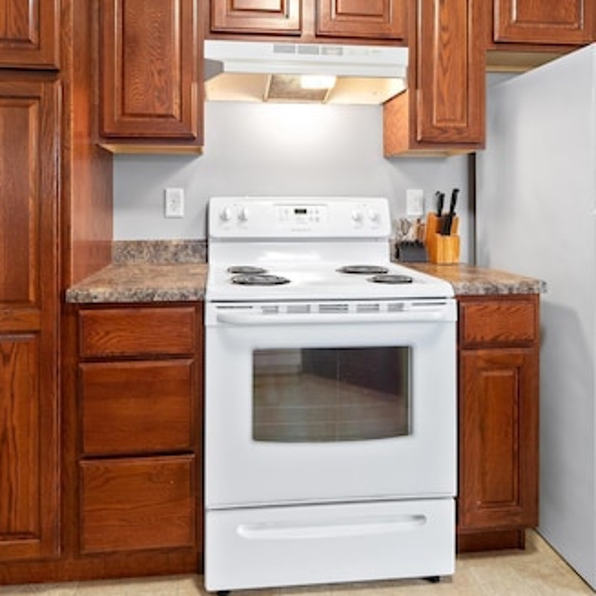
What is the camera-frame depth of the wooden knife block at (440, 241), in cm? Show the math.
Edges: (433, 212), (434, 264)
Physical size parallel to the image plane ≈ 22.3 cm
Size in the image = √((434 - 433)² + (264 - 212)²) = 52 px
Focal length ≈ 610 px
Distance = focal length · physical size / size in the image = 610 · 22.3 / 52 = 261.6 cm
